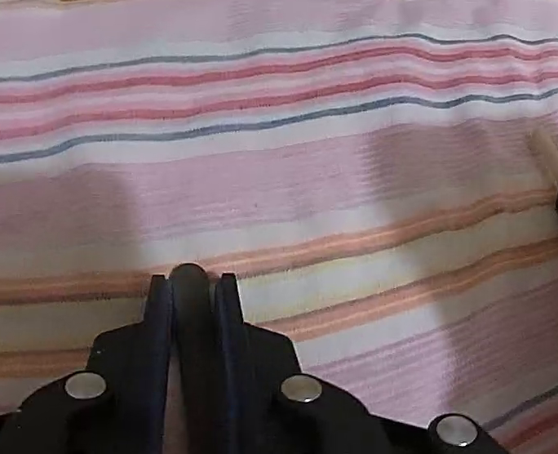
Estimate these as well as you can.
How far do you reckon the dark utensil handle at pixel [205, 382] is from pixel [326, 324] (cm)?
3.5 cm
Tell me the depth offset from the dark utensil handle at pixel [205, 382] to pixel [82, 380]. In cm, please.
-4.0 cm
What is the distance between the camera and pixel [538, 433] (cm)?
12.5 cm
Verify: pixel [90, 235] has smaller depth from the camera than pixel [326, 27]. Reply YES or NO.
YES
